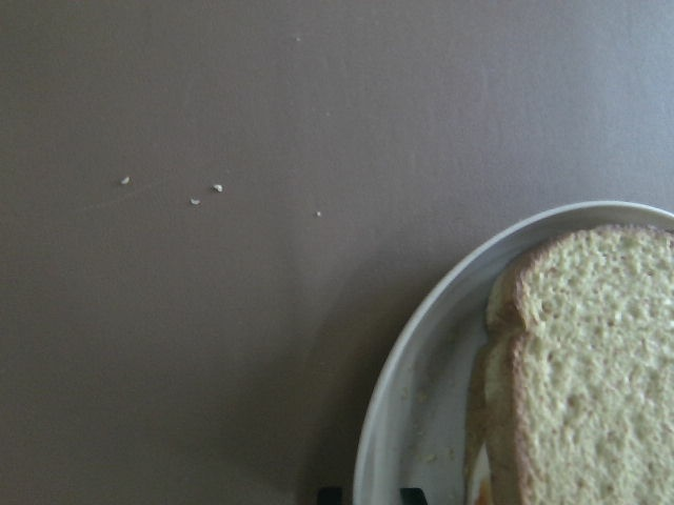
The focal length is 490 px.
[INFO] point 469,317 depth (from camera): 0.175 meters
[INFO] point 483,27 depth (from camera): 0.193 meters
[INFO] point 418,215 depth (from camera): 0.181 meters
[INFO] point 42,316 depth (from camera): 0.145 meters
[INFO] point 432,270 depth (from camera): 0.181 meters
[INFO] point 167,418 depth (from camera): 0.154 meters
